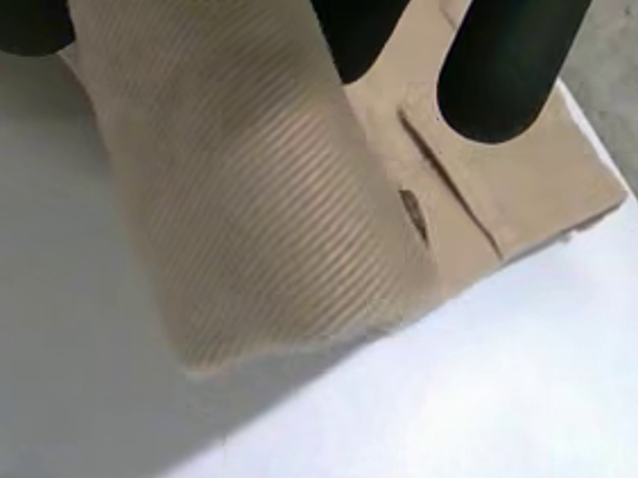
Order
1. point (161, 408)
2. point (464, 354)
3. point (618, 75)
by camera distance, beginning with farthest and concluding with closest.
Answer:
point (618, 75) > point (464, 354) > point (161, 408)

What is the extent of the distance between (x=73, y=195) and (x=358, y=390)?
0.089 m

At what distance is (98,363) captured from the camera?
168mm

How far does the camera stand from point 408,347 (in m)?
0.260

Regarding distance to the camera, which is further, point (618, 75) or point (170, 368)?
point (618, 75)

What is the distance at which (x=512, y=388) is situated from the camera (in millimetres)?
299

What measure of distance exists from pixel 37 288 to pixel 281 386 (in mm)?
66

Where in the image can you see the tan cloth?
(202, 96)

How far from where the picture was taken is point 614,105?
1.946 feet

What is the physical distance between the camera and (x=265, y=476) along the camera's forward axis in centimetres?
19.0

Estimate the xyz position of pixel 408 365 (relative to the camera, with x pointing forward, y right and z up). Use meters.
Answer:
(0.254, 0.024, -0.034)

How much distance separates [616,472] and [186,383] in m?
0.199

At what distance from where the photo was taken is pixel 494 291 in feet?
1.072

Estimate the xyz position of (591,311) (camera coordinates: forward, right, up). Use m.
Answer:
(0.390, 0.111, -0.028)

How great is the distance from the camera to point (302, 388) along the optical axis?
21.3 cm

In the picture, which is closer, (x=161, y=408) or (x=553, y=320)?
(x=161, y=408)

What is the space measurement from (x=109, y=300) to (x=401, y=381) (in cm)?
9.8

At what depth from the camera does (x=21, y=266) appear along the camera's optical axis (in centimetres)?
16.3
